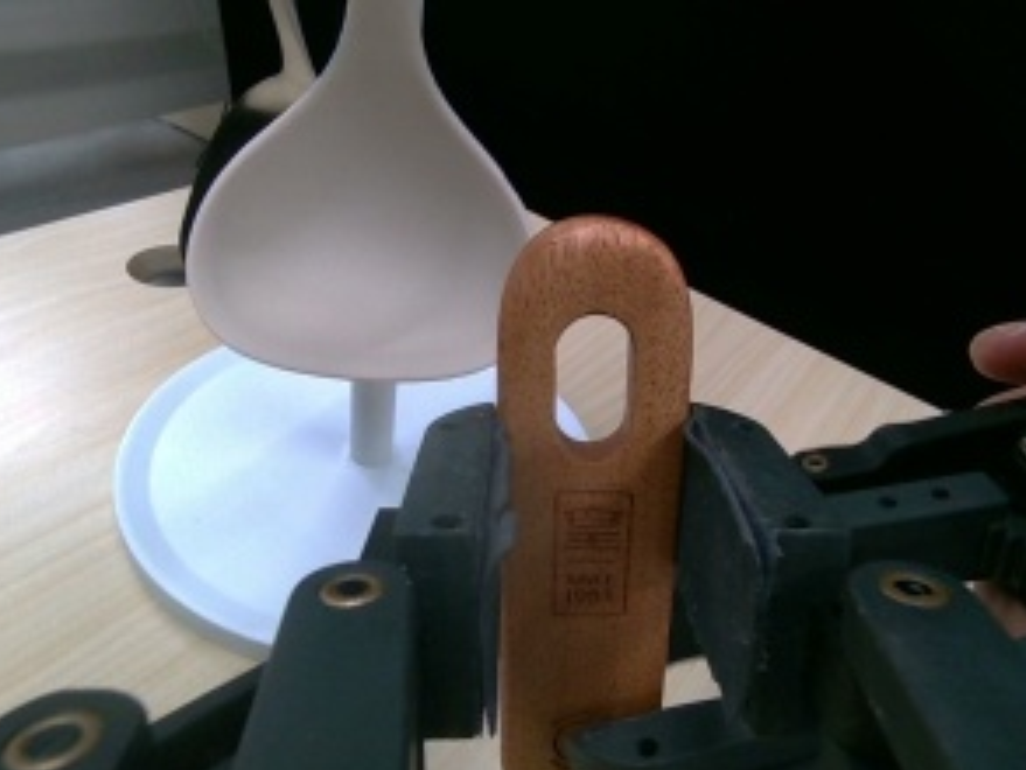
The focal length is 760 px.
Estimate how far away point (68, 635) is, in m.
0.26
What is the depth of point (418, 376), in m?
0.19
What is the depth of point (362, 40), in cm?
18.1
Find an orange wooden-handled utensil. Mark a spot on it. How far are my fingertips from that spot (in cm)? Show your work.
Where the fingertips would meet: at (583, 470), depth: about 11.4 cm
Orange wooden-handled utensil: at (593, 488), depth: about 9.3 cm
Forward = object depth - fingertip depth = 9.3 - 11.4 = -2.1 cm
Right of the fingertips: about 0.0 cm
Down from the fingertips: about 0.1 cm
Total distance = sqrt(forward^2 + right^2 + down^2) = sqrt((-2.1)^2 + 0.0^2 + 0.1^2) = 2.1 cm
